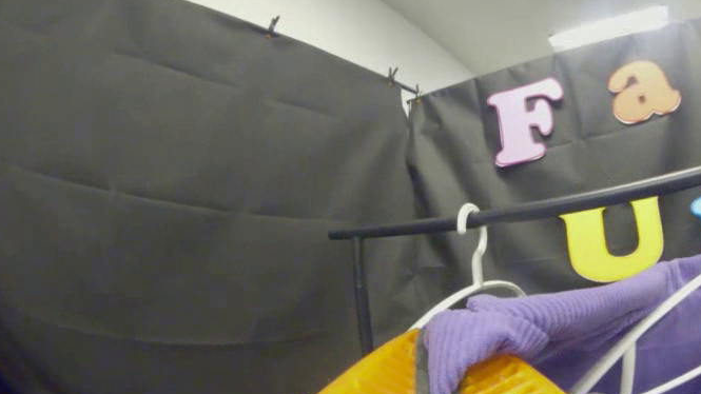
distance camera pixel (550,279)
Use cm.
Maybe 84.1 cm.

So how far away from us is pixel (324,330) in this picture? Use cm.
It's about 93.0 cm away.

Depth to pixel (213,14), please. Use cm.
About 98.3 cm.

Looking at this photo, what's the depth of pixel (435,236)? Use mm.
Maybe 1154 mm.

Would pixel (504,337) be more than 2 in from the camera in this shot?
Yes

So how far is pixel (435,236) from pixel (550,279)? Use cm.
Around 43.7 cm, point to point.

